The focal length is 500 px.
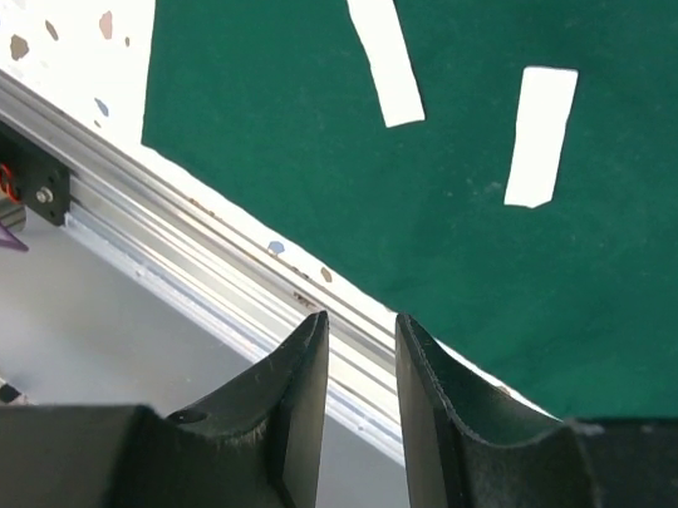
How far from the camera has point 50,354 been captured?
64.2 cm

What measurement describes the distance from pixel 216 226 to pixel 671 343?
1.019 ft

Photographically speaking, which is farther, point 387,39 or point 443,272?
point 443,272

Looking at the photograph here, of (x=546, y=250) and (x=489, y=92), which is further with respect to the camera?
(x=546, y=250)

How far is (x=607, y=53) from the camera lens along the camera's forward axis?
207 mm

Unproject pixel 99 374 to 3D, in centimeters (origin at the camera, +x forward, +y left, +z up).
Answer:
(60.7, 28.9, -14.6)

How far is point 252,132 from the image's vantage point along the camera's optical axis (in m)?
0.318

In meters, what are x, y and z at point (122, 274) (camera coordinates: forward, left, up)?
(0.473, 0.203, -0.019)

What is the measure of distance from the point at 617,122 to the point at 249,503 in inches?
9.06

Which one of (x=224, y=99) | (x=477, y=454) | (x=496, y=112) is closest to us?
(x=477, y=454)

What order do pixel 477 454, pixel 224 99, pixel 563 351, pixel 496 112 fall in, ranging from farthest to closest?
pixel 224 99
pixel 563 351
pixel 496 112
pixel 477 454

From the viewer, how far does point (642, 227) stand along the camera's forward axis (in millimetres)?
236

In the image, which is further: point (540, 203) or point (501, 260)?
point (501, 260)

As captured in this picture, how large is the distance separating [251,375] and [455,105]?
7.80 inches

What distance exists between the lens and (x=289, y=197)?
1.085 ft

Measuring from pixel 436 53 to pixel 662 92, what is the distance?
0.103m

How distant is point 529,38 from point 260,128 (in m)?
0.166

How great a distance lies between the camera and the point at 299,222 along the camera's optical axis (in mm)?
338

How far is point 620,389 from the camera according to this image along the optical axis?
28.6 cm

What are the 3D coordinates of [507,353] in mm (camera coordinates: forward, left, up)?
(312, -109, -64)

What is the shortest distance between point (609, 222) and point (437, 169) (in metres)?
0.093

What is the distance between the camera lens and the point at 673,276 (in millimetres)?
240

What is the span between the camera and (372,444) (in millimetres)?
432
